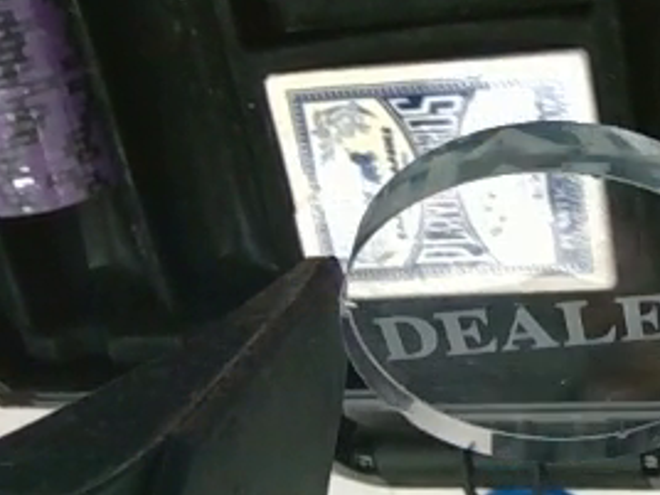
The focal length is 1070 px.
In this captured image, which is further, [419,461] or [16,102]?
[419,461]

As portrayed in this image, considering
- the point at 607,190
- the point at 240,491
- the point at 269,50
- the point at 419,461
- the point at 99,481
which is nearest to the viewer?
the point at 99,481

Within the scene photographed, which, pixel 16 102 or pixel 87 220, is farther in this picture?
pixel 87 220

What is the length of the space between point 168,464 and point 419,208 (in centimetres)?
5.9

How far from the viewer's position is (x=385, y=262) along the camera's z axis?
5.56 inches

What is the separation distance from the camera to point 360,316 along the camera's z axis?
146mm

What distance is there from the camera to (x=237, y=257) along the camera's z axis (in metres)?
0.344

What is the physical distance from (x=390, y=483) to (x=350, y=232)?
0.097 meters

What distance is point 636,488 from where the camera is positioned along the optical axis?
1.103 ft

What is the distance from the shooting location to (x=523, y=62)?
271 mm

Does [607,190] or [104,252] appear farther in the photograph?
[104,252]

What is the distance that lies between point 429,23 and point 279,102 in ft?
0.164

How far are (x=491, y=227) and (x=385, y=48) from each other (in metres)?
0.161

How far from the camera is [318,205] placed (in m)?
0.314

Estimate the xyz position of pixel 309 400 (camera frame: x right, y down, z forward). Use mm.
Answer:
(-2, 17, 126)

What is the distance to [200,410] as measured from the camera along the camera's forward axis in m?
0.097

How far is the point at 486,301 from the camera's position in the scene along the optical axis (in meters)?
0.141

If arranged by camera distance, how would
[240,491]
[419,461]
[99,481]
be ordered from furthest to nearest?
[419,461]
[240,491]
[99,481]

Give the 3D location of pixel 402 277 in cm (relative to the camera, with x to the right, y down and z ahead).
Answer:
(1.0, 0.4, 14.2)

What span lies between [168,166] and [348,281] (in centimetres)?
20.1

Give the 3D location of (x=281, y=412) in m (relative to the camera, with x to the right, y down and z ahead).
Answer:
(-0.004, 0.017, 0.114)

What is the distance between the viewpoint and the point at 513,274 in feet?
0.452

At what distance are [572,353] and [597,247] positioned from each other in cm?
1.8
